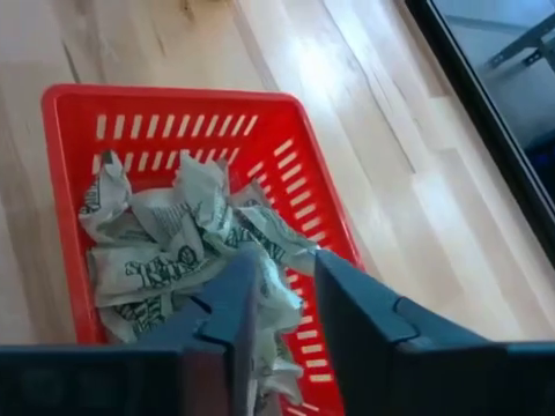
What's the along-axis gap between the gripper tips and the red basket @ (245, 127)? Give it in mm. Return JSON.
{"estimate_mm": 92}
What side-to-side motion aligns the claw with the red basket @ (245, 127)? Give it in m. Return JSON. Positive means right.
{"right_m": -0.017}
